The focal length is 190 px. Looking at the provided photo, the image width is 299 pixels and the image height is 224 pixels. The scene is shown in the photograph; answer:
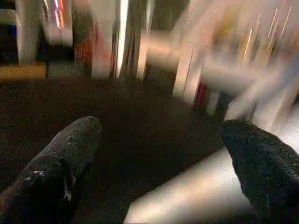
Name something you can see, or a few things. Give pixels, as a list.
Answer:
- white leg [187, 196]

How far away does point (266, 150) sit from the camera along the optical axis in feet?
0.237
